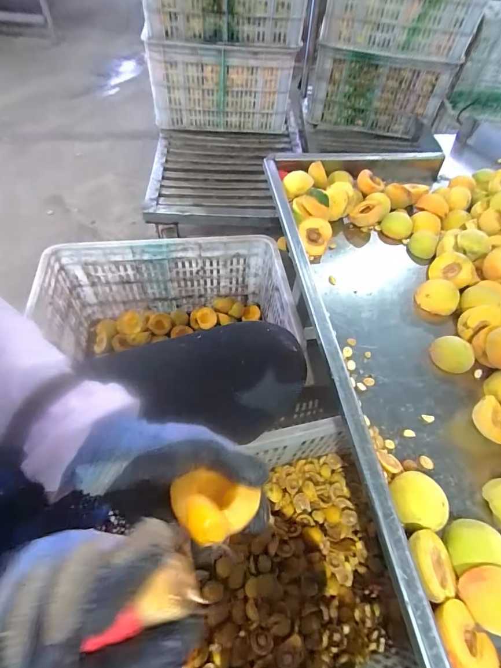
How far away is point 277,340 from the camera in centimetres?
40.0

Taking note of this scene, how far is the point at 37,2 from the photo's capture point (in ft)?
5.906

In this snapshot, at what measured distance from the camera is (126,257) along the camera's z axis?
80.0 cm

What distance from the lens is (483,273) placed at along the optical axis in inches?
21.35

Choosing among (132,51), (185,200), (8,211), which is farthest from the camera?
(132,51)

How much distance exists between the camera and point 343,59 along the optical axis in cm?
120.8

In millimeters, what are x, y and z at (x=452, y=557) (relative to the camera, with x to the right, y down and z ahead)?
(204, 226, 338)

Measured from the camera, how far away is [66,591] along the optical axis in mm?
159

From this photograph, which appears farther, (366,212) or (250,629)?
(366,212)

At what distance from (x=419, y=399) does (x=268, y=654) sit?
0.432m

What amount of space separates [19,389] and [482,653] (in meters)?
0.444

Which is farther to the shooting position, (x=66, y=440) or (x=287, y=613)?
(x=287, y=613)

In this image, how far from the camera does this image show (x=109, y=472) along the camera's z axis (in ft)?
0.799

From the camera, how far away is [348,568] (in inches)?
23.28

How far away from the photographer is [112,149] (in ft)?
4.950

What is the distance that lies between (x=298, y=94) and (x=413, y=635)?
1.874 metres

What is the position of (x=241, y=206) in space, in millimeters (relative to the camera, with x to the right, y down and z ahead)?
(-29, -405, 1066)

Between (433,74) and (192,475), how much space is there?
1.546m

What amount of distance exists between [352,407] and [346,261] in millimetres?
312

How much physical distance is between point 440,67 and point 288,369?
137.7 cm

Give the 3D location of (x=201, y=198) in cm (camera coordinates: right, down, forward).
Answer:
(-16.0, -44.3, 109.0)

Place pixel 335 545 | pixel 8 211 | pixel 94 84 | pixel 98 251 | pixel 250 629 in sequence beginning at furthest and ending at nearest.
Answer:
pixel 94 84, pixel 8 211, pixel 98 251, pixel 335 545, pixel 250 629

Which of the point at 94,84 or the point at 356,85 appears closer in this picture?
the point at 356,85
